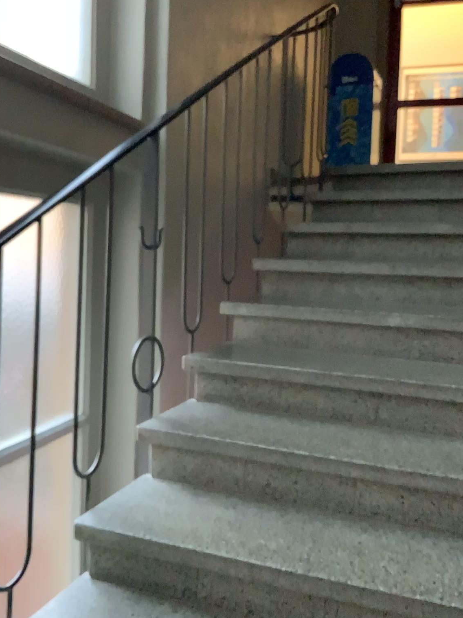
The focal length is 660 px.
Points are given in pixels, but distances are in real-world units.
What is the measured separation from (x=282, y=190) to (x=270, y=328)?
97 centimetres

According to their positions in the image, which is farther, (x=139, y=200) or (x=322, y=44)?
(x=322, y=44)

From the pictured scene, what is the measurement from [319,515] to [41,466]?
948mm

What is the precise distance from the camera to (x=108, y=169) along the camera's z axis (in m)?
1.90

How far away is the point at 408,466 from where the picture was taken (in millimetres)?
1731

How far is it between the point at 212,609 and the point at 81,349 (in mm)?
717

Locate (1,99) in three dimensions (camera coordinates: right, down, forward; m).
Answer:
(-0.62, -0.57, 1.74)

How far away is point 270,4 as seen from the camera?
4.08 meters

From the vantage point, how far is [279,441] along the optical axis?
188 cm

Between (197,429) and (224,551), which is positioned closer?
(224,551)

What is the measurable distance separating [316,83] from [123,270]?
2.13 m

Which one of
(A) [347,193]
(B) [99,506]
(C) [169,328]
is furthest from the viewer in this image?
(A) [347,193]

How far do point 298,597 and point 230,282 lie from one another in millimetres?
1518

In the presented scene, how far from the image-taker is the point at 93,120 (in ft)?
7.06

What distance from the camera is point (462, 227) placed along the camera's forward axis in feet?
9.48

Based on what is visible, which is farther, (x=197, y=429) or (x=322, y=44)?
(x=322, y=44)

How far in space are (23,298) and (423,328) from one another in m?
1.33

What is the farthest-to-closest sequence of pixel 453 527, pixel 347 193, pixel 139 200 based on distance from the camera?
pixel 347 193 → pixel 139 200 → pixel 453 527

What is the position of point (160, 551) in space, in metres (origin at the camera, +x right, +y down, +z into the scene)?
(-0.17, 0.58, 1.61)

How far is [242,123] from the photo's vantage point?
114 inches

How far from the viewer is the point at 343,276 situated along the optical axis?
2.70 meters

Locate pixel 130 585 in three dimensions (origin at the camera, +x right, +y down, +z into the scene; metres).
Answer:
(-0.26, 0.69, 1.69)

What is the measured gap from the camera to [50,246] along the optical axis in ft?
5.39
